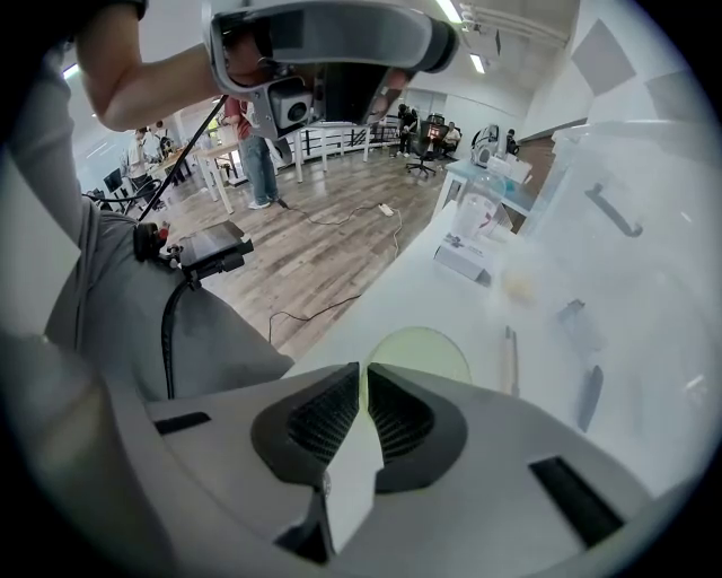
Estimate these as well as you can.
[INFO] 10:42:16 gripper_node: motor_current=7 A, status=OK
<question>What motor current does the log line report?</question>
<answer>7 A</answer>
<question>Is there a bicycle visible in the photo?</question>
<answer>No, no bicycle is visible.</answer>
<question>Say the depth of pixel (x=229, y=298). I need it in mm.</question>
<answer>1097 millimetres</answer>
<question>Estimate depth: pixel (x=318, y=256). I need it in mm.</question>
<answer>1389 millimetres</answer>
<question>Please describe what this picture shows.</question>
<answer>A fisheye view from a gripper shows its two dark jaws over a white tabletop holding several items, with a person close by on the left and other people and tables in a bright room with a wood-look floor.</answer>
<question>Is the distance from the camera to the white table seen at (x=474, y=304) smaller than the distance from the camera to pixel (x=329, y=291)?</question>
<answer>yes</answer>
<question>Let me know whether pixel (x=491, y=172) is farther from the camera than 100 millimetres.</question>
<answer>yes</answer>
